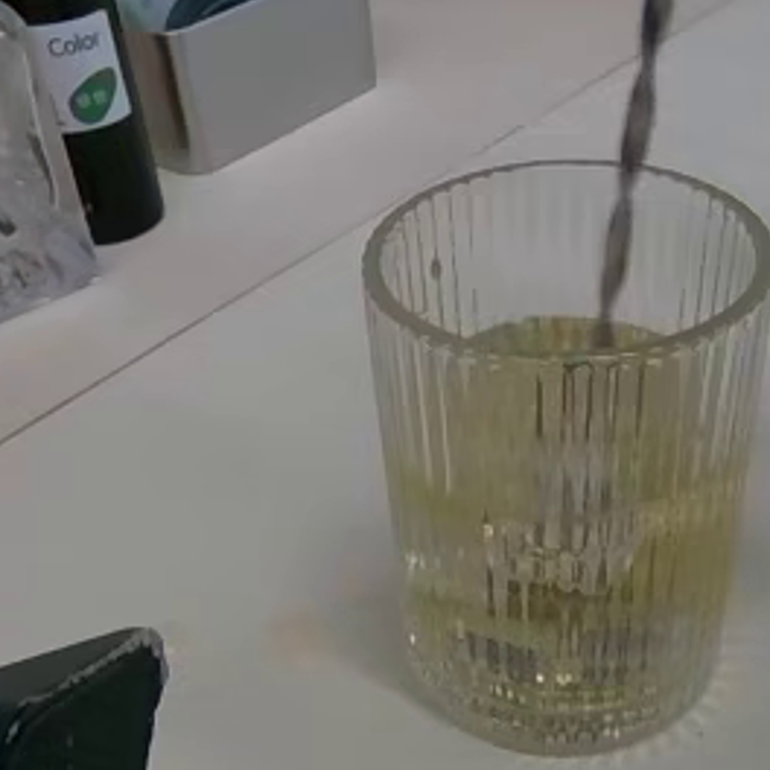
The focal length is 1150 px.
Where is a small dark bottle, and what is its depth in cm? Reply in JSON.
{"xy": [71, 83], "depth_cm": 36.0}
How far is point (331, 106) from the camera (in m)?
0.47
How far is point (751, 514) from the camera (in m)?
0.28
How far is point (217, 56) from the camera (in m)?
0.41
